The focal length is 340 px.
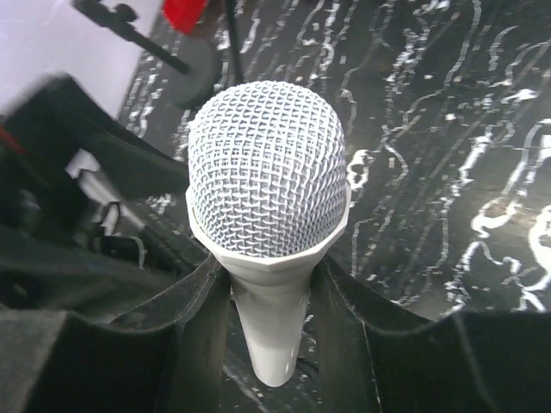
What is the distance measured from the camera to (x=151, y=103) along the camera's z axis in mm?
612

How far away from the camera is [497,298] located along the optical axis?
0.27 meters

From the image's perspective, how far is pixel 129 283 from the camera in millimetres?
182

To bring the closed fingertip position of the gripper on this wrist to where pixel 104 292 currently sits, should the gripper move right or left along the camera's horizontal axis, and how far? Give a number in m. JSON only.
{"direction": "left", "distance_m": 0.093}

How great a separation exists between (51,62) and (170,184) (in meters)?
0.55

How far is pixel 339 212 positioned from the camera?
93 millimetres

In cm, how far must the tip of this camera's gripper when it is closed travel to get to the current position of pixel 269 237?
6.6

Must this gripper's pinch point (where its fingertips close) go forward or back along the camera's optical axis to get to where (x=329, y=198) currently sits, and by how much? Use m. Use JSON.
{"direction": "back", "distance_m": 0.063}

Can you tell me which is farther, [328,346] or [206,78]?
[206,78]

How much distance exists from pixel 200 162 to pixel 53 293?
6.00 inches

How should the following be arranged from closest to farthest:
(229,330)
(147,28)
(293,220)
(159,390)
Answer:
(159,390) → (293,220) → (229,330) → (147,28)

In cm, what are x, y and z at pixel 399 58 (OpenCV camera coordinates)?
(12.8, -15.7, 34.5)

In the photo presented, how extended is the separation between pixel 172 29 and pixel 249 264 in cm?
64.9

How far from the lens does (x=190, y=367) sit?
0.224 feet

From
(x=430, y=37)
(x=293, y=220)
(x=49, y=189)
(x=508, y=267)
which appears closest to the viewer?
(x=293, y=220)

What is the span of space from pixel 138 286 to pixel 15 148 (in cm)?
10.7

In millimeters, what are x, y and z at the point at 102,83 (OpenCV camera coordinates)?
(-356, -258, 685)

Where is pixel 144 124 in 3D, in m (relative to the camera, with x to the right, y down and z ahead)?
(-0.241, -0.157, 0.615)

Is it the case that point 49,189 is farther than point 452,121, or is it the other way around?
point 452,121

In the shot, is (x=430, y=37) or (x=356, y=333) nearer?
(x=356, y=333)

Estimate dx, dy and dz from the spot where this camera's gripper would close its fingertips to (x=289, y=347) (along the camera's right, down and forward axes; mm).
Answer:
(8, 49, 19)

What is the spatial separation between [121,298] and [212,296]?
0.12 metres

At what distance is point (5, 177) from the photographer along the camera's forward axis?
19.6 centimetres

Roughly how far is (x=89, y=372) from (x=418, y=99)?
35.4 centimetres

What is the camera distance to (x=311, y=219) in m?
0.09

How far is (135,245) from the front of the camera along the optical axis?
0.54 metres

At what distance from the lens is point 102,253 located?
482mm
